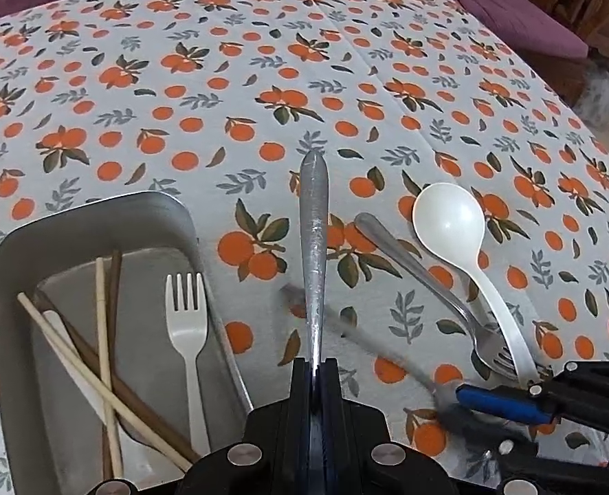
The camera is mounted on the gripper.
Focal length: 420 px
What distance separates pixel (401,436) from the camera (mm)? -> around 225 mm
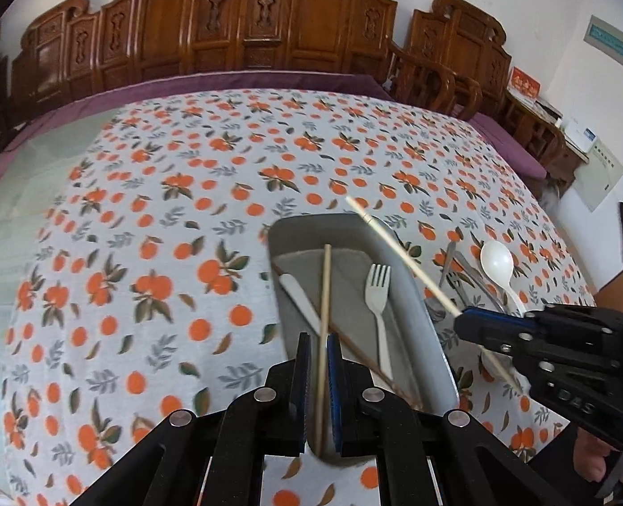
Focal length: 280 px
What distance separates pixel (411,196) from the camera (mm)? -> around 389 mm
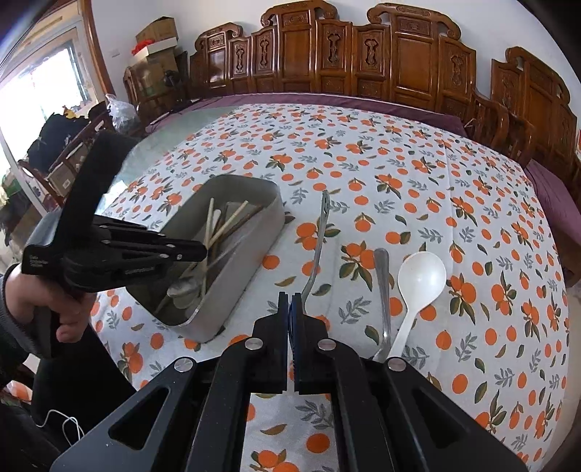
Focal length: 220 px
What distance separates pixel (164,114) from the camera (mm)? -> around 1356 mm
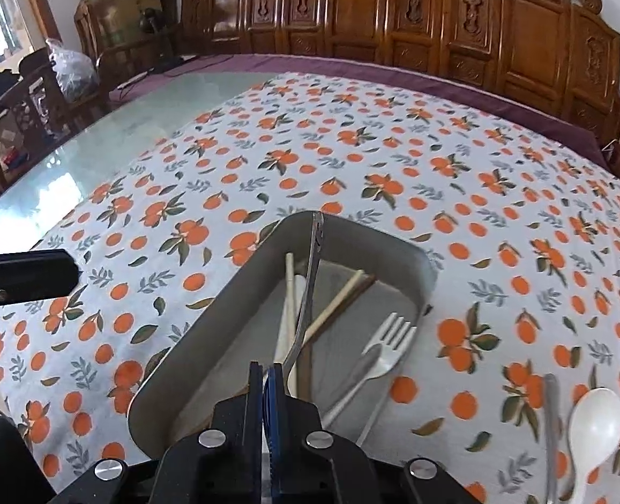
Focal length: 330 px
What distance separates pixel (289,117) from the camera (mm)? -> around 518 mm
